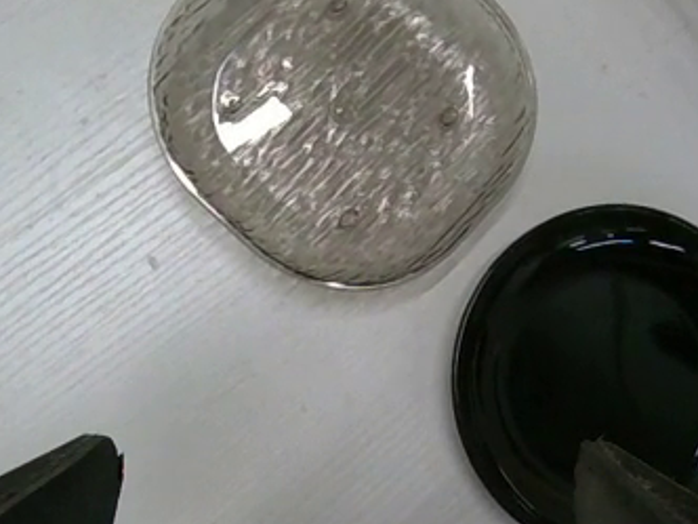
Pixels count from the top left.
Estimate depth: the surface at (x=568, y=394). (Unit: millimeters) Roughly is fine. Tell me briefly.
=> About 346 mm from the camera.
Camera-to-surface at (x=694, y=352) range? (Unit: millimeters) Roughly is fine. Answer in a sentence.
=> I'd estimate 356 mm.
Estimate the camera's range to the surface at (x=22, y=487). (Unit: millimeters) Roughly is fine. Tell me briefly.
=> 113 mm.
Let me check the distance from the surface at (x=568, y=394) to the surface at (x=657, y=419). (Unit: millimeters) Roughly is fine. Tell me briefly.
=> roughly 42 mm
